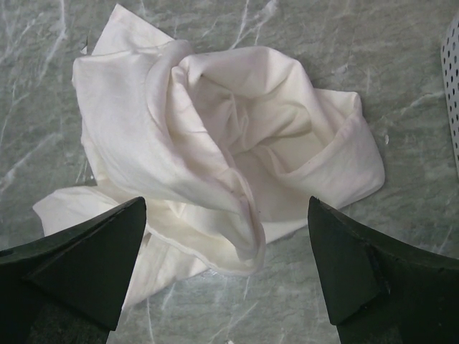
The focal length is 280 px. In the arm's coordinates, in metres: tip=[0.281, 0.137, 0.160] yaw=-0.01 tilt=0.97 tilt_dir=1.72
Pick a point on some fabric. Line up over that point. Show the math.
Fabric: at (226, 139)
Spot straight below the gripper: (232, 204)
Error right in the image ~ -0.028 m
Error up in the image ~ 0.055 m
Image right, in the arm's axes = (cos(yaw), sin(yaw)) = (cos(-0.01), sin(-0.01)) = (1.000, -0.010)
Image up, in the arm's axes = (-sin(yaw), cos(yaw)) = (0.010, 1.000)
Move = error right * image right + error up * image up = -0.028 * (1.000, -0.010) + 0.055 * (0.010, 1.000) = (-0.027, 0.055) m
Goal = tip + move = (0.281, 0.137) + (-0.027, 0.055) = (0.254, 0.192) m
Distance to move = sqrt((-0.027)**2 + 0.055**2) = 0.061 m
Lined up already (within 0.02 m)? 0.061 >= 0.02, so no
